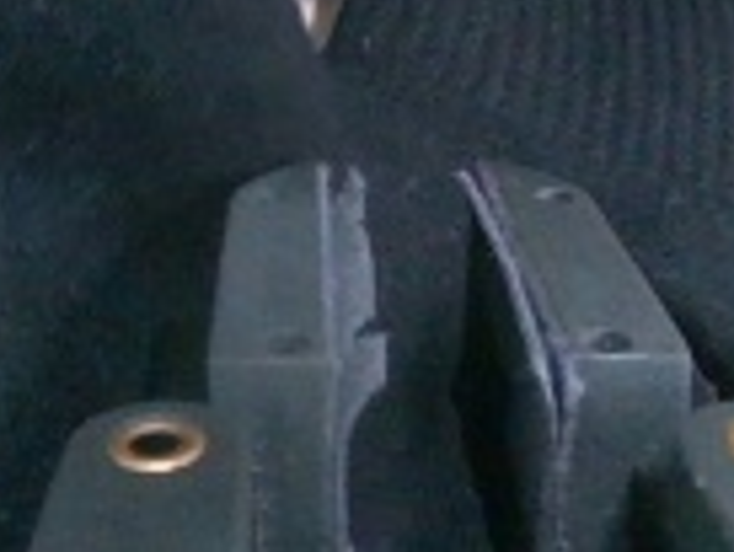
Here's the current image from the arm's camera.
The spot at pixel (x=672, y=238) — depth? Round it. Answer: ~13 centimetres
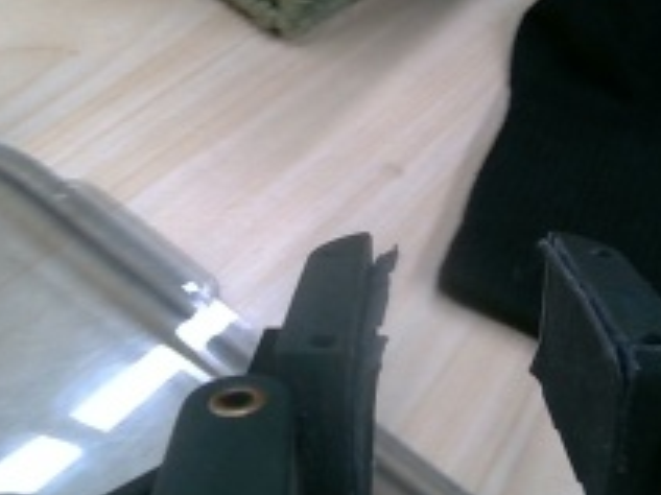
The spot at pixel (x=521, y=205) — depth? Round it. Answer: ~19 centimetres
